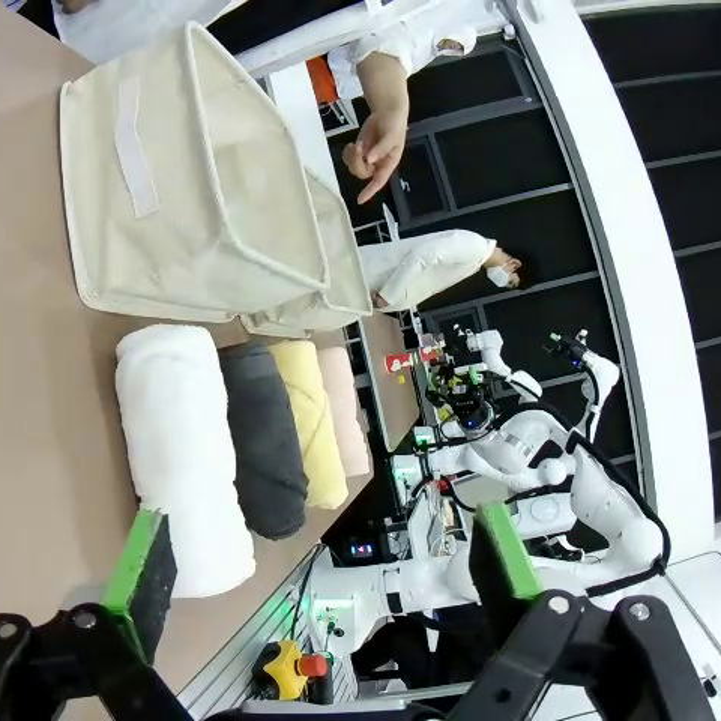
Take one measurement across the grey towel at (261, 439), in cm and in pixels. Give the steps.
Real size ≈ 20.1 cm
Opposite edges: (242, 346), (283, 537)
Size in pixels = sqrt((283 - 242)^2 + (537 - 346)^2) = 195 px
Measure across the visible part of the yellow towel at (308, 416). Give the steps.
Real size ≈ 22.1 cm
Opposite edges: (291, 341), (331, 508)
Size in pixels = sqrt((331 - 291)^2 + (508 - 341)^2) = 172 px
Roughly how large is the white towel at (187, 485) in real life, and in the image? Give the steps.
Real size ≈ 20.6 cm
Opposite edges: (159, 326), (207, 595)
Size in pixels = sqrt((207 - 159)^2 + (595 - 326)^2) = 273 px
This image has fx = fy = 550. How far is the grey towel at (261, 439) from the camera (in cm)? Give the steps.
Depth = focal length * real size / size in pixels = 550 * 20.1 / 195 = 56.7 cm
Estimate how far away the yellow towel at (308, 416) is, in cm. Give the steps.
Depth = focal length * real size / size in pixels = 550 * 22.1 / 172 = 70.7 cm
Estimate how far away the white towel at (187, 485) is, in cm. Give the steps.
Depth = focal length * real size / size in pixels = 550 * 20.6 / 273 = 41.5 cm
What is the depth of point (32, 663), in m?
0.08
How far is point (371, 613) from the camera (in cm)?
101.6
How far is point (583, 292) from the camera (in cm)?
376.5
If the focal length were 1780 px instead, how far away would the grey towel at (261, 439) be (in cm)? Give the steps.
Depth = focal length * real size / size in pixels = 1780 * 20.1 / 195 = 183.5 cm
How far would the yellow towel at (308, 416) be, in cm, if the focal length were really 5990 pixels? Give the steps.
Depth = focal length * real size / size in pixels = 5990 * 22.1 / 172 = 769.6 cm
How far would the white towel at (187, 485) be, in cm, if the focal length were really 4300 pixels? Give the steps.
Depth = focal length * real size / size in pixels = 4300 * 20.6 / 273 = 324.5 cm
